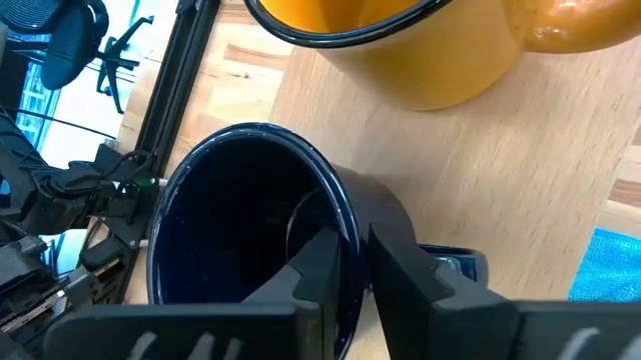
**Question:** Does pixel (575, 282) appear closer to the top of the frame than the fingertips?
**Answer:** No.

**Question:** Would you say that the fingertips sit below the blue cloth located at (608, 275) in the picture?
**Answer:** No.

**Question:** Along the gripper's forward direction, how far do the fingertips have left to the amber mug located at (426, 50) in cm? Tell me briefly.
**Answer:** 2.2 centimeters from the fingertips.

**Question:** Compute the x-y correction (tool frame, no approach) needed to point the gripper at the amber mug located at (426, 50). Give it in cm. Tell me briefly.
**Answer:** Just 2.3 centimeters right and 5.8 centimeters up.

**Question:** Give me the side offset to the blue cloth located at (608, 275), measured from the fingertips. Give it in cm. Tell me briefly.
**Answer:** Something like 19.0 centimeters right.

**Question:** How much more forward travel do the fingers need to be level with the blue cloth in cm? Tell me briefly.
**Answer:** 9.5 centimeters or so.

